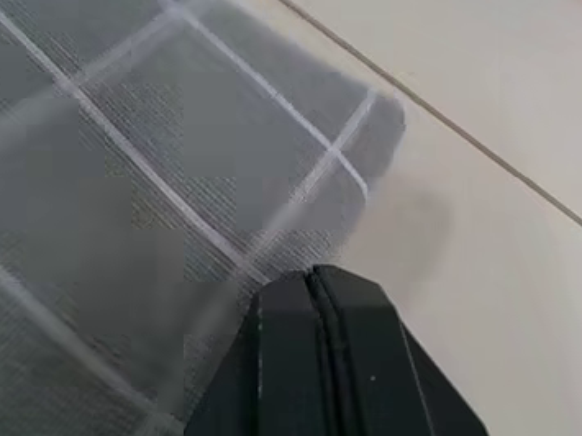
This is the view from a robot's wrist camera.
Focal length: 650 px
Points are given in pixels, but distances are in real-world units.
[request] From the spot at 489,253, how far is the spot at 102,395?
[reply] roughly 4.1 in
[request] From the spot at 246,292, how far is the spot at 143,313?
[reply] roughly 0.6 in
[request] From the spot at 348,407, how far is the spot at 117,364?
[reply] roughly 1.3 in
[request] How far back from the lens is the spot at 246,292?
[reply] roughly 3.7 in
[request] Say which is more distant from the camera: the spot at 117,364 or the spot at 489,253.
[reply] the spot at 489,253
